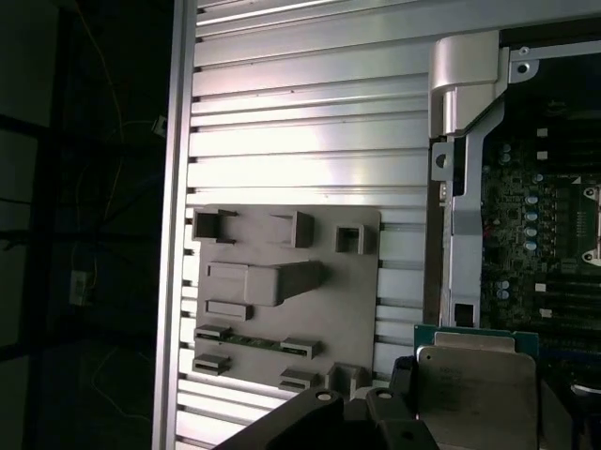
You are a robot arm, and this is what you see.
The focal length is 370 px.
1. Is the camera closer to pixel (547,89) than to the cpu at (474,388)?
No.
2. Is the camera closer to pixel (377,294) than to pixel (57,286)?
Yes.
3. Is the camera closer to pixel (455,151) than to pixel (175,61)?
Yes.
4. Is the camera closer to pixel (140,79) than to pixel (168,207)?
No.
5. Straight-line distance, the cpu at (474,388) to pixel (175,61)? Round it.
My estimate is 44 centimeters.
